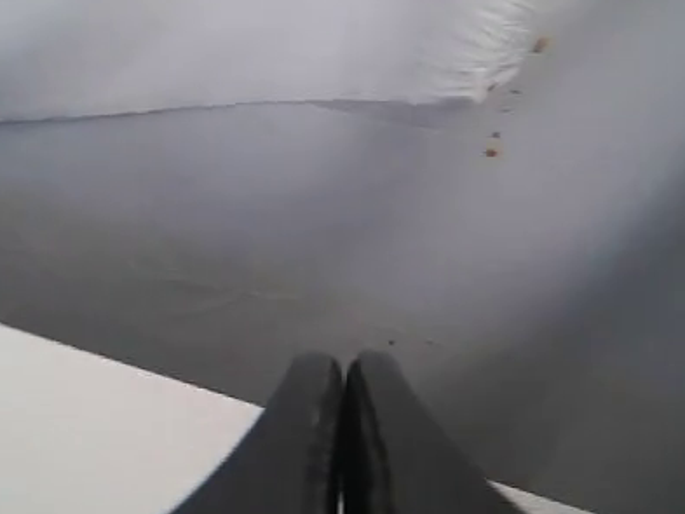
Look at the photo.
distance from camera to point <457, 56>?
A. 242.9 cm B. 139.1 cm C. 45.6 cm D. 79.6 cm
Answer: D. 79.6 cm
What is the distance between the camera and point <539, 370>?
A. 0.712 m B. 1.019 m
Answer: B. 1.019 m
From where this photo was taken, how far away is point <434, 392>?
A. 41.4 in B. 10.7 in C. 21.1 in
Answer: A. 41.4 in
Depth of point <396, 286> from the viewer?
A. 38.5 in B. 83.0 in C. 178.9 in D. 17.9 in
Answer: A. 38.5 in
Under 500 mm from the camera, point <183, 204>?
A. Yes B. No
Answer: B. No
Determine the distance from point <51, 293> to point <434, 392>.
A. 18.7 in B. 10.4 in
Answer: A. 18.7 in
